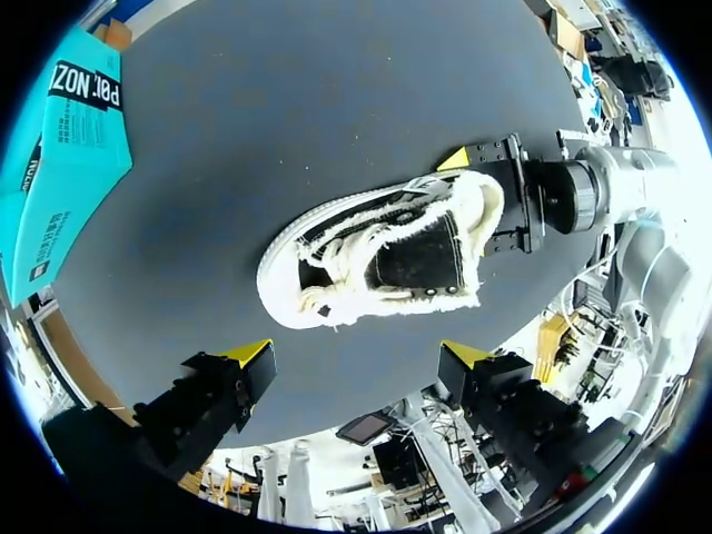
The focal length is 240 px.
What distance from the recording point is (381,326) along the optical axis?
0.896ft

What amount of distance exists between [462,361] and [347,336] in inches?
7.87

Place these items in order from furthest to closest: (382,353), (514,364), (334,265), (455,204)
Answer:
(382,353)
(334,265)
(455,204)
(514,364)

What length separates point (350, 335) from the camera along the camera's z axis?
0.268m

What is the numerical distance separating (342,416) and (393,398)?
0.283 ft

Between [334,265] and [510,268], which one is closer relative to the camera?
[334,265]

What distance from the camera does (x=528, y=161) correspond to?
0.609ft

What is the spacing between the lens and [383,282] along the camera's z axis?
169 mm

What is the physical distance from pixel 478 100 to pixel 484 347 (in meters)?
0.373

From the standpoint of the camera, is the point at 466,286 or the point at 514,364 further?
the point at 466,286

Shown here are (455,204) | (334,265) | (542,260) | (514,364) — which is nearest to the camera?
(514,364)

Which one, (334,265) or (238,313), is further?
(238,313)

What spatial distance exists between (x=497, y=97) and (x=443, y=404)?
4.236ft

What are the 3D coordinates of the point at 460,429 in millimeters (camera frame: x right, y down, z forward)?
(490, 816, 836)

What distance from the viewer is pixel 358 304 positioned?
16.5cm

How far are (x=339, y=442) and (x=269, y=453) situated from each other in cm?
60.8

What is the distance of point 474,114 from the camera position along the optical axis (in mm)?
222

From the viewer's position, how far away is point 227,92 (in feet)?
0.538

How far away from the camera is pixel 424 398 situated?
1.097 meters

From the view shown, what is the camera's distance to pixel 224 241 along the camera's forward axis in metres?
0.208

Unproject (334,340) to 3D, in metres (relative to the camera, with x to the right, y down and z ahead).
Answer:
(-0.028, 0.095, 0.266)

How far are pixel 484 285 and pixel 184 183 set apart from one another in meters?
0.386

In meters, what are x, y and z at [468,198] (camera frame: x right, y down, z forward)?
(0.116, -0.065, 0.221)
